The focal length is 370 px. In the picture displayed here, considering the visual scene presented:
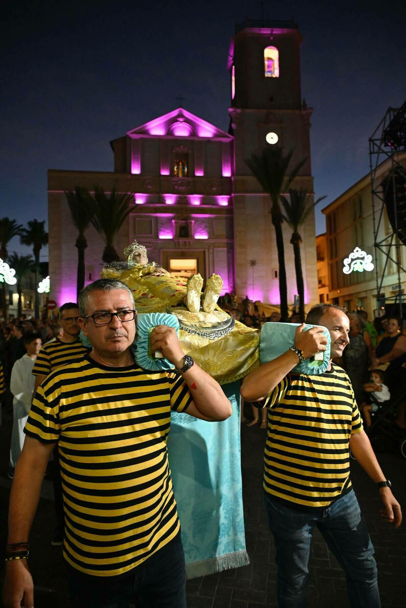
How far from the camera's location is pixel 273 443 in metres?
2.14

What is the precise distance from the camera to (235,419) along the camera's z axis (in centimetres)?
298

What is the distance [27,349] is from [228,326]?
358 centimetres

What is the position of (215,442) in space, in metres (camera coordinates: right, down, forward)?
(0.09, 1.07, 2.88)

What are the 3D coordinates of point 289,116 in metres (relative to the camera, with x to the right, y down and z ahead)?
(7.34, -15.90, 31.48)

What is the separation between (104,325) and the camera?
160 cm

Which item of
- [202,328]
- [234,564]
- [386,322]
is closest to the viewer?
[202,328]

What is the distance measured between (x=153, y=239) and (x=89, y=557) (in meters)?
29.8

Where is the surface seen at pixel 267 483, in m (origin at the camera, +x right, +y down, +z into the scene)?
(0.37, 1.03, 2.14)

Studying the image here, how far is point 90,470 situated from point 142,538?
0.37m

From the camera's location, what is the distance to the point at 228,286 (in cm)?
3083

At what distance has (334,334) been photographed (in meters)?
2.05

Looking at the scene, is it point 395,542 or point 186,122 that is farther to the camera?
point 186,122

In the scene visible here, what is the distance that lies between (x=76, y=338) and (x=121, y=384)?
2.23 meters

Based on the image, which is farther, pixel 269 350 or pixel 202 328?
pixel 202 328

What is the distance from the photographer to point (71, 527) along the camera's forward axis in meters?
1.58

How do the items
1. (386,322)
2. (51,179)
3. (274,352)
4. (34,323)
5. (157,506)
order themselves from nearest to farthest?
(157,506) < (274,352) < (386,322) < (34,323) < (51,179)

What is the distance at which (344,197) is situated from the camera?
33.9 meters

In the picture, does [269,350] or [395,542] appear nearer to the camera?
[269,350]

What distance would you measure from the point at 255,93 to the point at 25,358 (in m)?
33.1

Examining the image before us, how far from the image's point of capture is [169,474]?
1.81 metres

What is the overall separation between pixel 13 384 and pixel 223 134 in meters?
30.9

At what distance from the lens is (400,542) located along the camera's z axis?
3.43m
